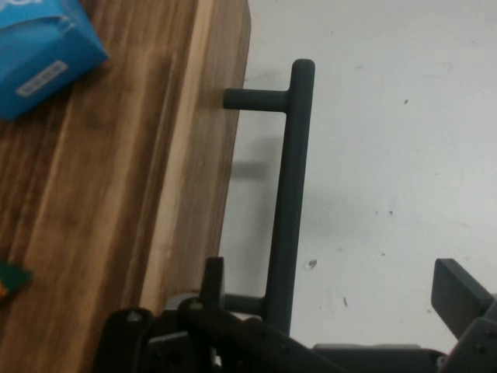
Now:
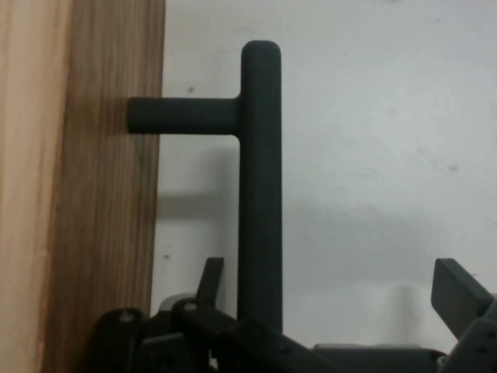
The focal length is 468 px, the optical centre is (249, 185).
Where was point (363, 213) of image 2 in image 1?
out of view
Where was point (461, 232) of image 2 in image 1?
out of view
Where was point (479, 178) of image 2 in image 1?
out of view
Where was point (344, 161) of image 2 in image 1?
out of view
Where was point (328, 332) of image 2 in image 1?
out of view
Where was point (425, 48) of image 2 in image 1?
out of view
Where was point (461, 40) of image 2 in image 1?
out of view
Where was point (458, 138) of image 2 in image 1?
out of view
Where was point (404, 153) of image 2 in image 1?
out of view
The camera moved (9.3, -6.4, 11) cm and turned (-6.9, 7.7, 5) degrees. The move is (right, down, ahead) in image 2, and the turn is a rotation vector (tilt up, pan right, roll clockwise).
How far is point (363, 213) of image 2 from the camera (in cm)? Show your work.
Same point in image 1: out of view, so can't triangulate
Estimated depth ≈ 22.7 cm
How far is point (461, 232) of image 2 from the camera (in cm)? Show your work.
Same point in image 1: out of view, so can't triangulate
Estimated depth ≈ 22.2 cm
